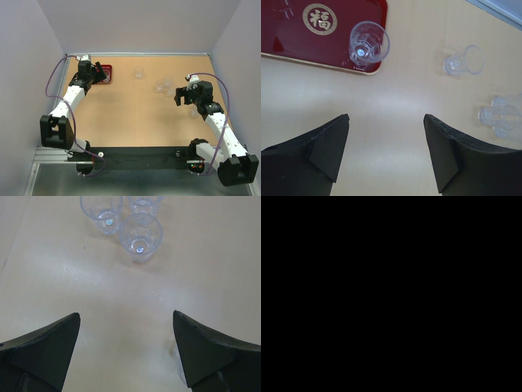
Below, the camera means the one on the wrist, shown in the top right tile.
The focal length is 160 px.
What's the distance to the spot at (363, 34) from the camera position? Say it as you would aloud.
thirty-one centimetres

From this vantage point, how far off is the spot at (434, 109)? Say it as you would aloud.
thirty-eight centimetres

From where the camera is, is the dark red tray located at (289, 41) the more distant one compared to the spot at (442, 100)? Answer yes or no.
no

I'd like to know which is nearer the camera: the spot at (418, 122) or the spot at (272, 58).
the spot at (272, 58)

